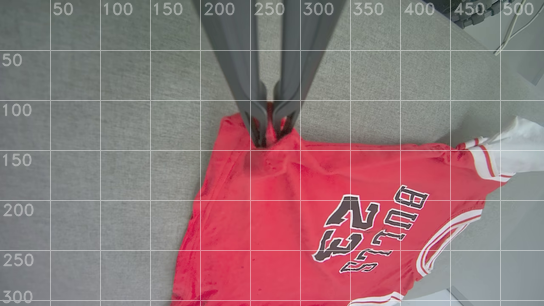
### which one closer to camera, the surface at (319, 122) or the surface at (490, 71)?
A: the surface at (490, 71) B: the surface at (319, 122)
B: the surface at (319, 122)

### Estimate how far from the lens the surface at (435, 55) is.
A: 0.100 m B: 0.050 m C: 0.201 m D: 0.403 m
C: 0.201 m

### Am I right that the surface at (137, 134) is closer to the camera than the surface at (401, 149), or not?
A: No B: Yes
B: Yes

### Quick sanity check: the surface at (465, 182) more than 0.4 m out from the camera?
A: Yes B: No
B: No

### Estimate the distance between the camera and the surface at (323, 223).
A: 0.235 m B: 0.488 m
A: 0.235 m

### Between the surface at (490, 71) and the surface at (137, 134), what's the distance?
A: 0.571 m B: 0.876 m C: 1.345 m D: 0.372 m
D: 0.372 m

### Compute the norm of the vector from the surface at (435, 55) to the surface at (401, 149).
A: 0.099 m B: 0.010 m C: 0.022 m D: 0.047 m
A: 0.099 m

